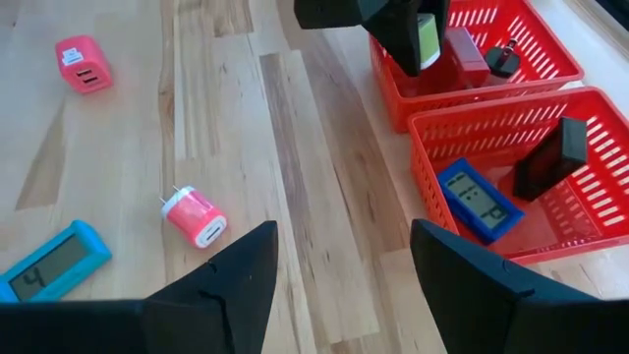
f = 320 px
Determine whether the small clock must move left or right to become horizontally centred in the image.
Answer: left
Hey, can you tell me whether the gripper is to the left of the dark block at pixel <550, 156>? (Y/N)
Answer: Y
